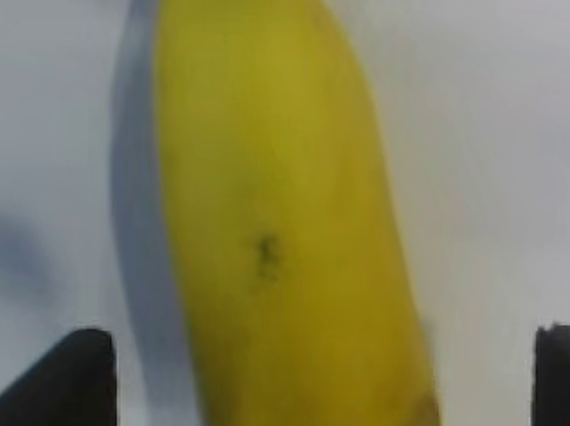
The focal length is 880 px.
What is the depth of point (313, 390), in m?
0.11
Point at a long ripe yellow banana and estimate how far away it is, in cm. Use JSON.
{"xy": [290, 293], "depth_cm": 11.3}
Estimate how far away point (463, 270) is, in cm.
15.1
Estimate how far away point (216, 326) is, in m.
0.12
